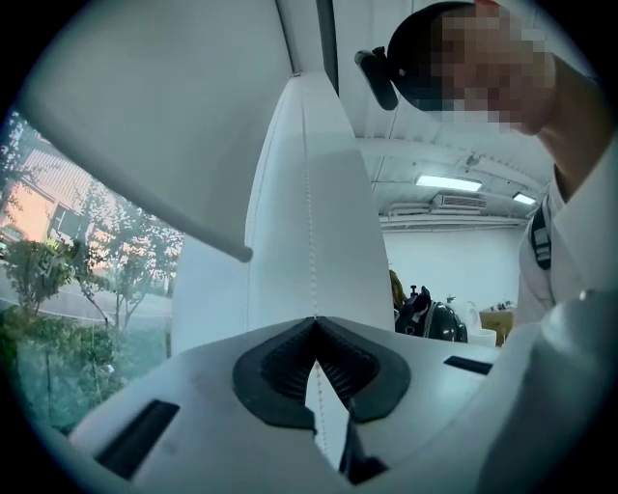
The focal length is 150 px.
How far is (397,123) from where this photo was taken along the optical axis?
1000 mm

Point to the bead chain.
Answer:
(309,217)

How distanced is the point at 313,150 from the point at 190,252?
11.65 inches

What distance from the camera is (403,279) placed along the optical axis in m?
2.150

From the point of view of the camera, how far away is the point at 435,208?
1.911m

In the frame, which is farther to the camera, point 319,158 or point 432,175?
point 432,175

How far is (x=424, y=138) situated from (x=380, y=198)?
1077 mm

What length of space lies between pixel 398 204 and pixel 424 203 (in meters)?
0.500

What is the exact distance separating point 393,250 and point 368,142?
181.1 centimetres

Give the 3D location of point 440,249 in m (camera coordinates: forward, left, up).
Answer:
(2.153, -2.406, -0.041)

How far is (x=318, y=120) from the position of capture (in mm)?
290

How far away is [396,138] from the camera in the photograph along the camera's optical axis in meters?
1.155

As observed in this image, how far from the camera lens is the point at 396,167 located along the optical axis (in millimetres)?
1500

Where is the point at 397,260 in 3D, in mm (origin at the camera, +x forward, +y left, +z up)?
(2271, -1493, -237)

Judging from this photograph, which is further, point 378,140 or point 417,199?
point 417,199

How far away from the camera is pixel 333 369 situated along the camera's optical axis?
0.078m

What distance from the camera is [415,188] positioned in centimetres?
179.3

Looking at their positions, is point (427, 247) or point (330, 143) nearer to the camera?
point (330, 143)
